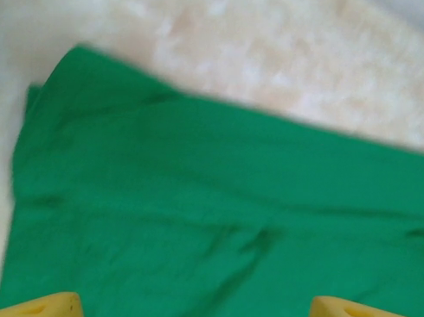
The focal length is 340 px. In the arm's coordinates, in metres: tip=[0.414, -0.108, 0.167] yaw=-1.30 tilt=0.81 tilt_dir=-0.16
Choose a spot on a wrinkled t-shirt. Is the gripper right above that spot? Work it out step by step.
Wrinkled t-shirt: at (225, 237)
Where the gripper would land: (104, 292)
Error right in the image ≈ 0.086 m
Error up in the image ≈ 0.040 m
Image right, in the arm's axes = (cos(yaw), sin(yaw)) = (cos(-1.30), sin(-1.30)) = (0.267, -0.964)
Image up, in the arm's axes = (-sin(yaw), cos(yaw)) = (0.964, 0.267)
Move = error right × image right + error up × image up = 0.086 × (0.267, -0.964) + 0.040 × (0.964, 0.267) = (0.062, -0.072) m
New position = tip + move = (0.414, -0.108) + (0.062, -0.072) = (0.476, -0.180) m
Length of the move = √(0.062² + (-0.072)²) = 0.095 m
Lined up (within 0.02 m)? 0.095 ≥ 0.02, so no
